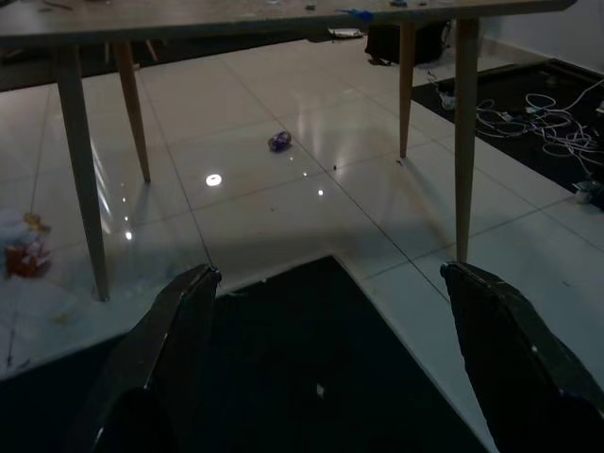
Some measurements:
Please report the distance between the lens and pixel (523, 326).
8 centimetres.
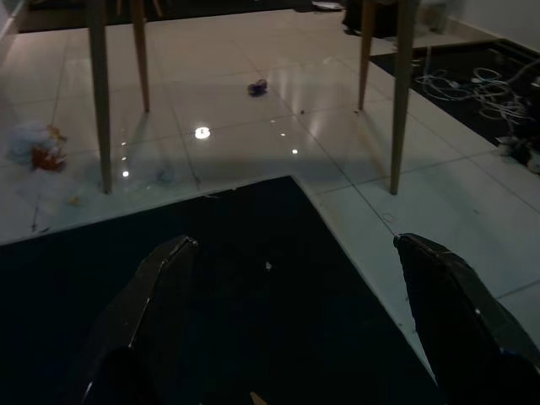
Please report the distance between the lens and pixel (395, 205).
111 centimetres.
